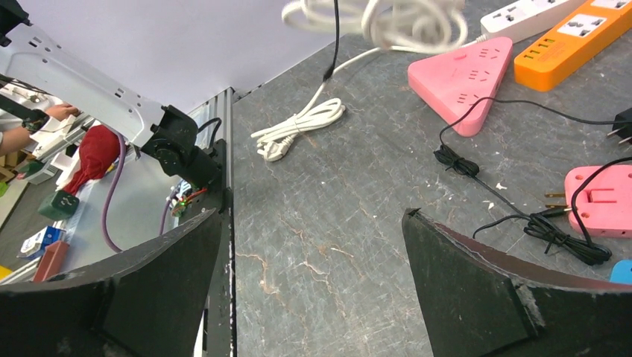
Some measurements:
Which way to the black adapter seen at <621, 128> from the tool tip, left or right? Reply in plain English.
Right.
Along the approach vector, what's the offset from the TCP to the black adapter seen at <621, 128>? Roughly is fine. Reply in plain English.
15cm from the fingertips.
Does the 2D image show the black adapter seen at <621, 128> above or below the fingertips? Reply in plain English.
In the 2D image, the black adapter seen at <621, 128> is above the fingertips.
